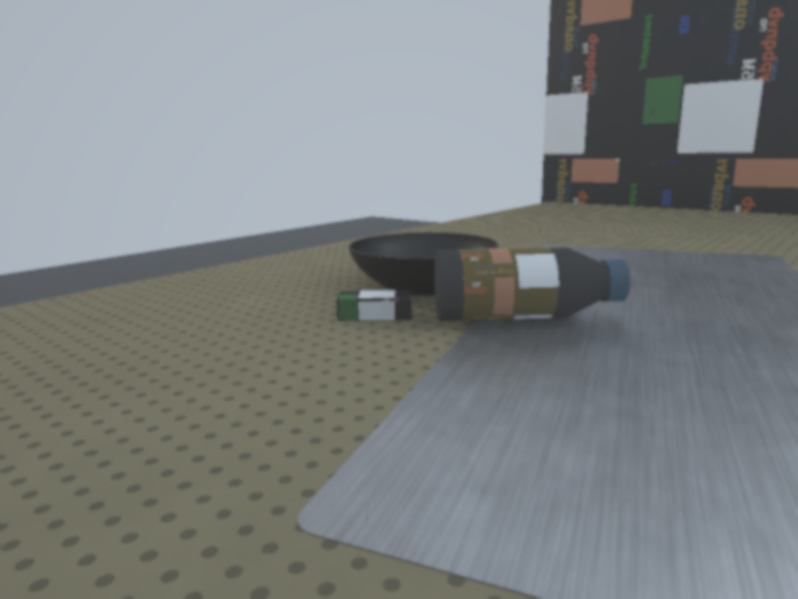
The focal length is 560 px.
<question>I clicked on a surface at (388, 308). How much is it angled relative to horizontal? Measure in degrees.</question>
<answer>90</answer>
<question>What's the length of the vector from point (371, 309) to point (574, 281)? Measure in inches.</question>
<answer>5</answer>
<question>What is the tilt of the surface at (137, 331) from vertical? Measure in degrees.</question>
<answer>90</answer>
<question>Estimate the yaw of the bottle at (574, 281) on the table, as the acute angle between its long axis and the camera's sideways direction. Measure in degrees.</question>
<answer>2</answer>
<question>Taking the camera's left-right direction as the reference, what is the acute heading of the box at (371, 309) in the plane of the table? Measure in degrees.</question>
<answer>2</answer>
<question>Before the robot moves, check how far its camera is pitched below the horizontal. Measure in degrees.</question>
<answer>16</answer>
